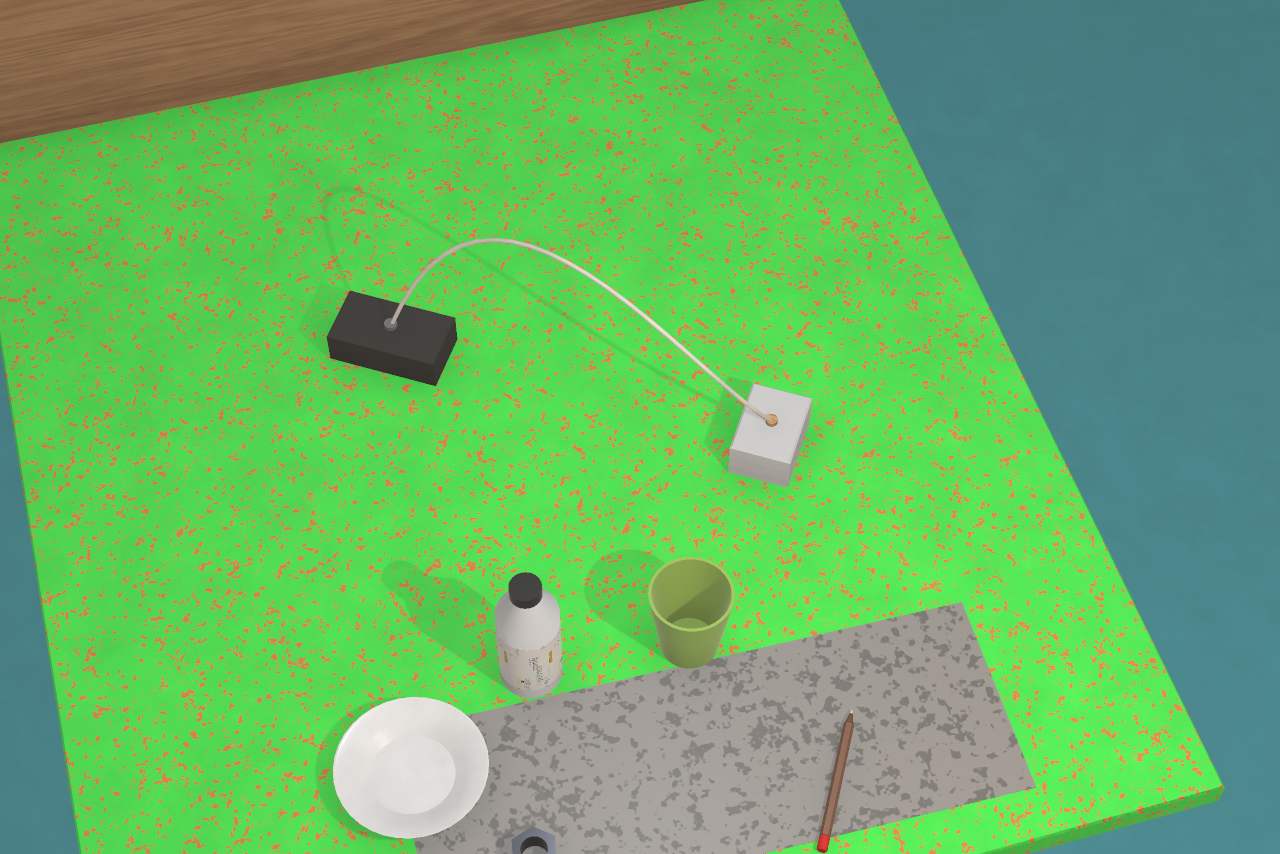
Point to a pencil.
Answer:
(835, 785)

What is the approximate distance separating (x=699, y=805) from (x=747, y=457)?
1.192 feet

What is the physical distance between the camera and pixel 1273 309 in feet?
10.56

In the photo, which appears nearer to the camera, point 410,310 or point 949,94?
point 410,310

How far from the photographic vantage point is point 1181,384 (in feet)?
10.30

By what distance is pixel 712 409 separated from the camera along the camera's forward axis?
222.8 centimetres

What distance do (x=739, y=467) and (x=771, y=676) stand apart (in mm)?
229

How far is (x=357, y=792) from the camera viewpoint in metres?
1.97

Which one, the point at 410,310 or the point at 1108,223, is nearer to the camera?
the point at 410,310

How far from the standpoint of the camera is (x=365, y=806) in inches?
77.09

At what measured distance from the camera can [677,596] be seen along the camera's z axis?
205.4 centimetres

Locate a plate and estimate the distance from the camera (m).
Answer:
(410, 767), 1.989 m

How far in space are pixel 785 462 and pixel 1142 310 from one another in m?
1.25

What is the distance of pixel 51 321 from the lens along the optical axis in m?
2.29

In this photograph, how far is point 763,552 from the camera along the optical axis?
2.13 m

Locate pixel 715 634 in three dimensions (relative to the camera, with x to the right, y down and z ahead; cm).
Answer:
(6.9, 19.0, 199.9)

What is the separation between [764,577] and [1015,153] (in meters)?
1.48

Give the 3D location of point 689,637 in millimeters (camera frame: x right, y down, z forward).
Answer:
(45, 192, 1986)

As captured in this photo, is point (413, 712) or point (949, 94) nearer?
point (413, 712)
